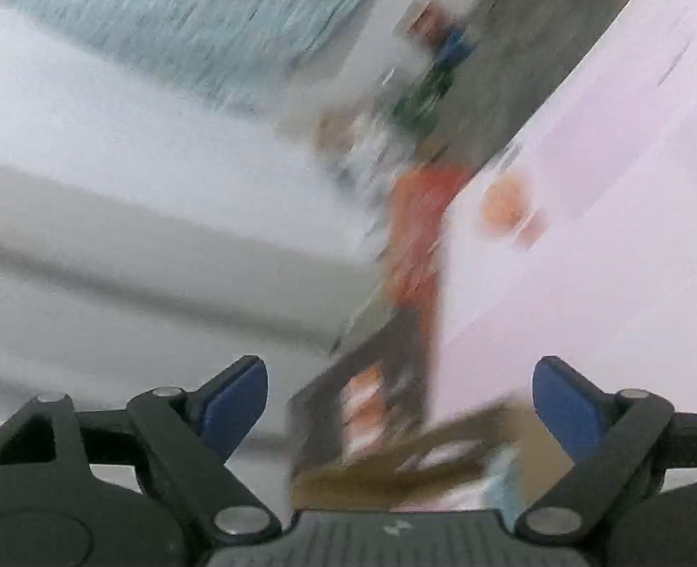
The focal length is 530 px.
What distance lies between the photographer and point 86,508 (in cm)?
5.6

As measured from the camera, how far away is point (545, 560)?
0.049 metres

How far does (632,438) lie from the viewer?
7.3 centimetres

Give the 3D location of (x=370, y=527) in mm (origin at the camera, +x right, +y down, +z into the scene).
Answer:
(2, 29, 58)

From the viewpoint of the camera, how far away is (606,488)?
0.061m

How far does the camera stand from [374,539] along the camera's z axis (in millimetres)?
55

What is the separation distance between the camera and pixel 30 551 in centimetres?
4.8

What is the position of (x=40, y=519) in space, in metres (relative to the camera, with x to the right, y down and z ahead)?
(-0.039, 0.030, 0.053)

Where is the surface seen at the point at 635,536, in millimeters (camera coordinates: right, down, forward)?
(32, 30, 49)

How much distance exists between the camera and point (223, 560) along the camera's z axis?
51mm

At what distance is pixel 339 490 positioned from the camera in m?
0.464

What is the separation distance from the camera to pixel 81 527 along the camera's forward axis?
2.08 inches
